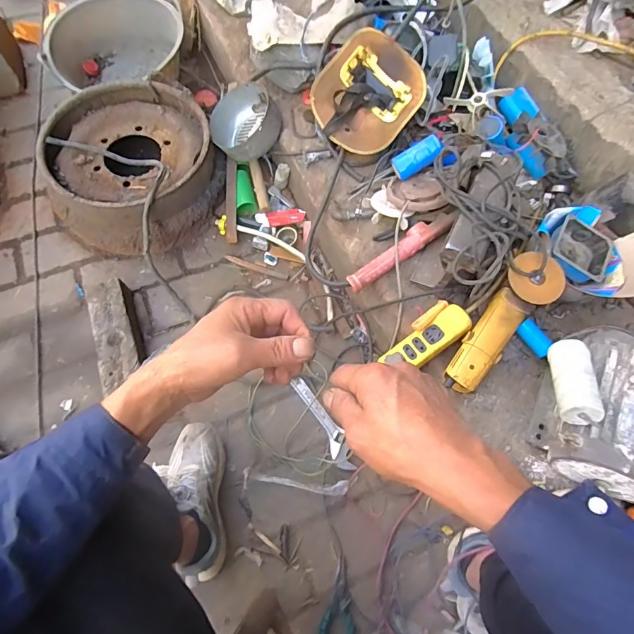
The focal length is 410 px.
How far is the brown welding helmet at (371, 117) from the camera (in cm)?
89.0
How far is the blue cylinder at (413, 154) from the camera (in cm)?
85.2
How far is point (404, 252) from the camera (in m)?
0.829
